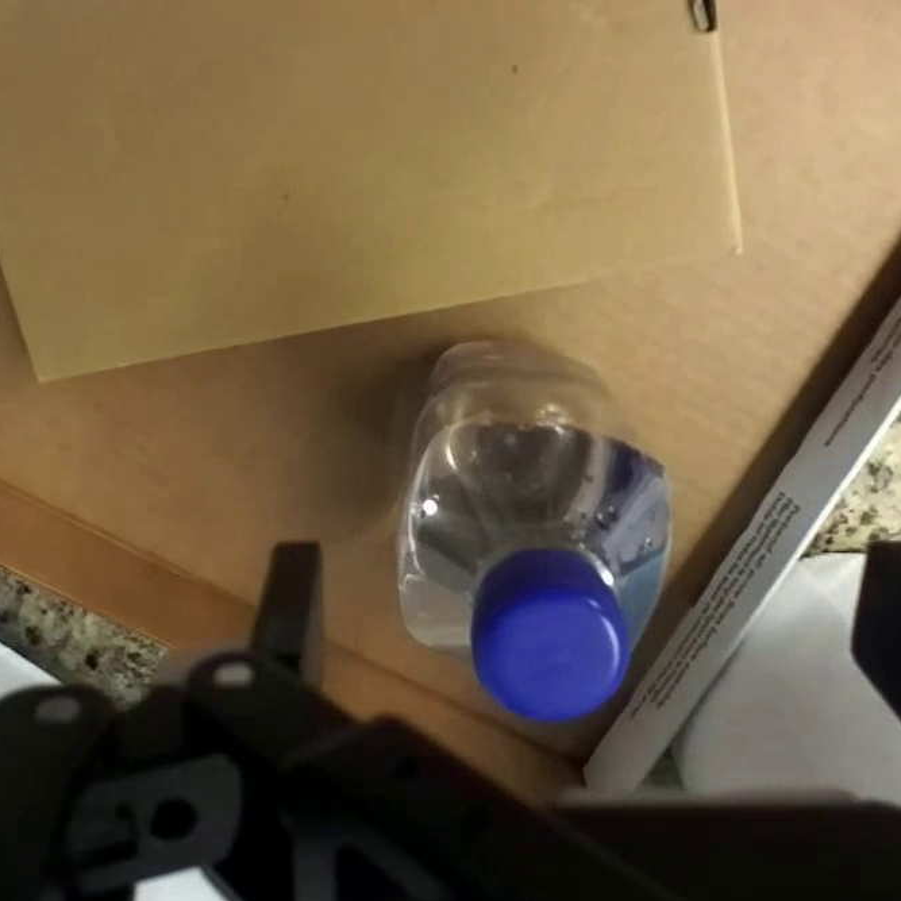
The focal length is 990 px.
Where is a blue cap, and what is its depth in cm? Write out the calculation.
Position in the image: (554, 653)
Endpoints: (551, 549), (551, 723)
Size in the image = 723 - 549 = 174 px
Real size ≈ 3.3 cm
Depth = focal length · real size / size in the image = 990 · 3.3 / 174 = 18.8 cm
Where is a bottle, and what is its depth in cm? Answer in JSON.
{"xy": [513, 492], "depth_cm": 22.3}
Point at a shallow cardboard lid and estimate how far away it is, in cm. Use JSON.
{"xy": [191, 465], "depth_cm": 36.7}
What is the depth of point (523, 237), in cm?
28.5
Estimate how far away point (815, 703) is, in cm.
29.5
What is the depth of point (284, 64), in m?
0.285
